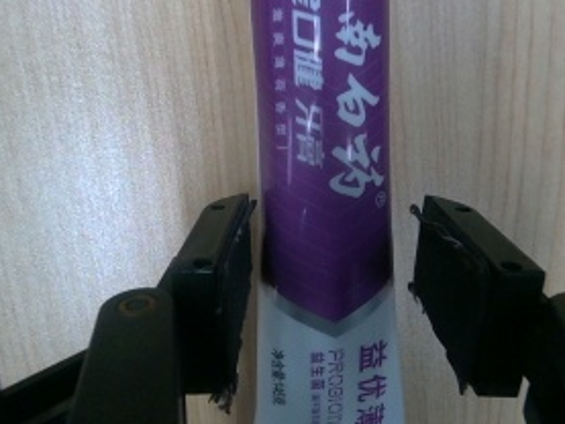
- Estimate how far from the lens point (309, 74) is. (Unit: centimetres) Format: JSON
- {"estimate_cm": 7.9}
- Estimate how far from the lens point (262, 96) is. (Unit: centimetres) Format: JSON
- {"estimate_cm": 7.8}
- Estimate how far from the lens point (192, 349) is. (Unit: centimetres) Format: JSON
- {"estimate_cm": 7.3}
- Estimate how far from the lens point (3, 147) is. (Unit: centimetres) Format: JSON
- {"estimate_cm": 10.8}
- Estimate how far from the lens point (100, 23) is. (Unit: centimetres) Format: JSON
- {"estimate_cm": 10.5}
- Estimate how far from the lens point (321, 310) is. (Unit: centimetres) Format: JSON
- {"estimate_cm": 8.4}
